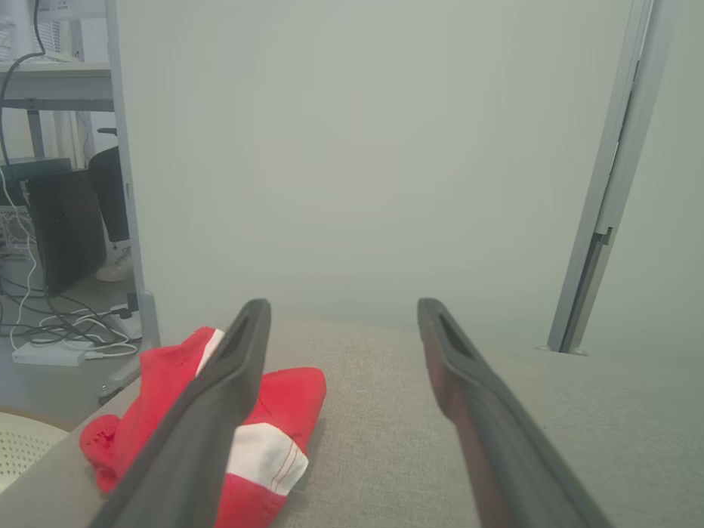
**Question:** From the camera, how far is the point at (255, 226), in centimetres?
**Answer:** 80.1

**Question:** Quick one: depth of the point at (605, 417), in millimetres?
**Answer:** 345

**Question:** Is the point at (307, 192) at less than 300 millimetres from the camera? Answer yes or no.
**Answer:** no

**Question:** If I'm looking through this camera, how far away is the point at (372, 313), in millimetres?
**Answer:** 805

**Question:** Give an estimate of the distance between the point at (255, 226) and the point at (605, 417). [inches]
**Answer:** 26.8

